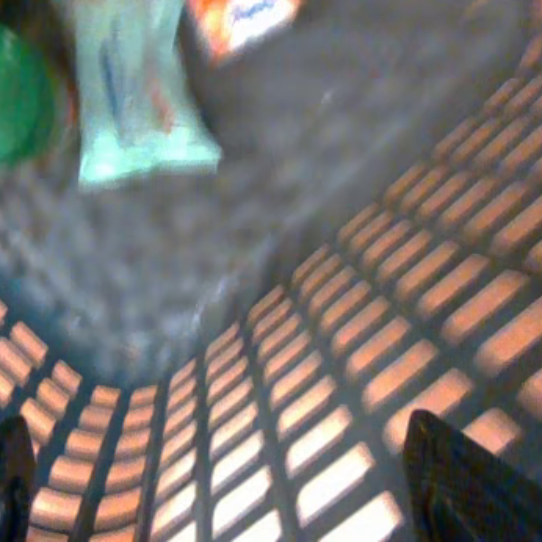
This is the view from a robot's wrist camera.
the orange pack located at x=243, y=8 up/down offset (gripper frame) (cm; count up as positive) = 7
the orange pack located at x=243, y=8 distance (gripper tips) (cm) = 26
